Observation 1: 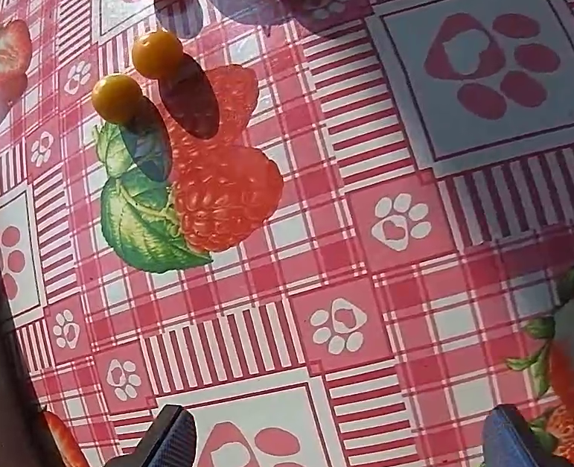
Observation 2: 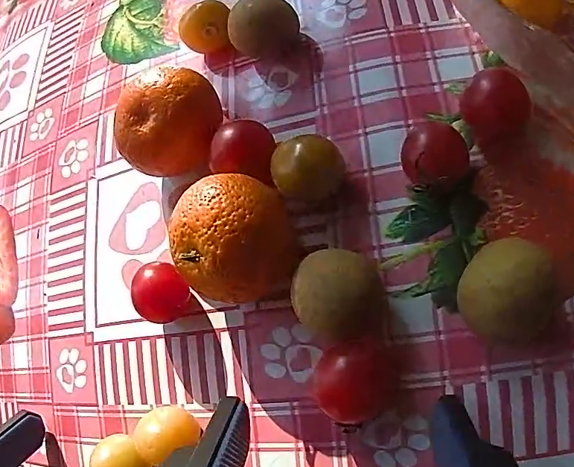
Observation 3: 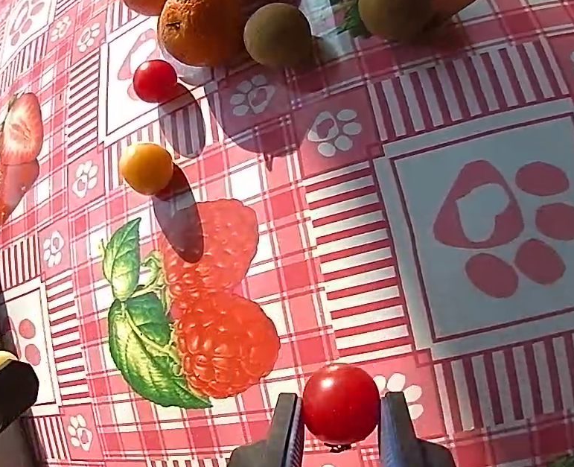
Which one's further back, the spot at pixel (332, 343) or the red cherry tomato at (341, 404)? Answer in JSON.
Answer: {"answer": "spot at pixel (332, 343)"}
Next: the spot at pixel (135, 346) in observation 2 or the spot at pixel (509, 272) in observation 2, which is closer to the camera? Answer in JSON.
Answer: {"answer": "spot at pixel (509, 272) in observation 2"}
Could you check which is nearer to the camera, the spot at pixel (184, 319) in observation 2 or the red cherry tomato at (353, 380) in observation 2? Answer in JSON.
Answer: {"answer": "red cherry tomato at (353, 380) in observation 2"}
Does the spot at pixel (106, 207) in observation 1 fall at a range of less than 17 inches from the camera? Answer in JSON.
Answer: {"answer": true}
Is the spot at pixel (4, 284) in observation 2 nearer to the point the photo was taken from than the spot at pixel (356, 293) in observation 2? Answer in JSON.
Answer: {"answer": false}
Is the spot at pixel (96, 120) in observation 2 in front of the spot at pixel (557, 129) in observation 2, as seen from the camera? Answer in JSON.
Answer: {"answer": false}
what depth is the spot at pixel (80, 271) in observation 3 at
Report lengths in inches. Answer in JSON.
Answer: {"answer_in": 8.1}
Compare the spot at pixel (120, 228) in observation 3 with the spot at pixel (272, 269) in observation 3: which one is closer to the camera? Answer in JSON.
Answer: {"answer": "spot at pixel (272, 269) in observation 3"}
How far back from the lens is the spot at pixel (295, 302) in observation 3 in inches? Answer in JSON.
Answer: {"answer_in": 6.2}
